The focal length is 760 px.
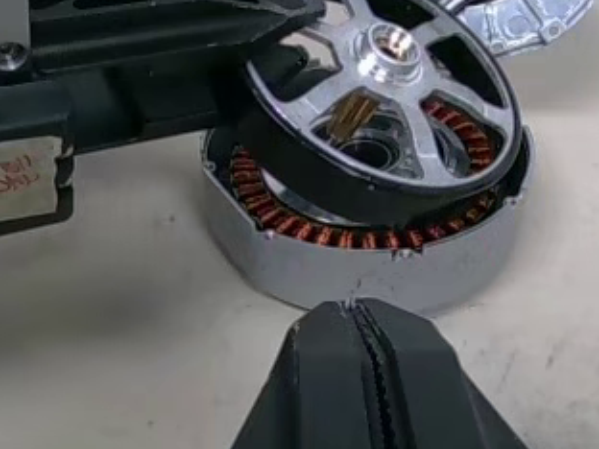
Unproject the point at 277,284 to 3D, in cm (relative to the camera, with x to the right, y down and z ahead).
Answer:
(-0.6, 1.6, 20.4)

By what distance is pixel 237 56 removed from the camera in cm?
17.4

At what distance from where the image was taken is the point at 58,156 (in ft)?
0.482

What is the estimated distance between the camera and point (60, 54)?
14.3 cm

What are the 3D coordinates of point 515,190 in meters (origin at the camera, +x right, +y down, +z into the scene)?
(0.058, -0.009, 0.206)

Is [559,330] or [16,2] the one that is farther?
[559,330]

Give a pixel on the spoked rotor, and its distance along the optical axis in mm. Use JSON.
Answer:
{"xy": [394, 98], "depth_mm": 194}

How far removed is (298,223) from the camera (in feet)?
0.662

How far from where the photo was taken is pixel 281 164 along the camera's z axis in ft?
0.601

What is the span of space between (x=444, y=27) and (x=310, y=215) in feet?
0.224

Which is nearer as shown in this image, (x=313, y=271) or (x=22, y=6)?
(x=22, y=6)

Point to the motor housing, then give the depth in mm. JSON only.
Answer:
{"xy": [354, 271], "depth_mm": 188}

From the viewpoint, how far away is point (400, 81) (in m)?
0.196

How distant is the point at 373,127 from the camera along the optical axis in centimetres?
20.0

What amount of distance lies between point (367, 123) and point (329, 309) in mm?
110

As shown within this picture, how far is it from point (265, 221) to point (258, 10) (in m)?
0.056

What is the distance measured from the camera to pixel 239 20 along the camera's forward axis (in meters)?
0.168

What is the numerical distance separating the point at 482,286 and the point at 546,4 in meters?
0.091
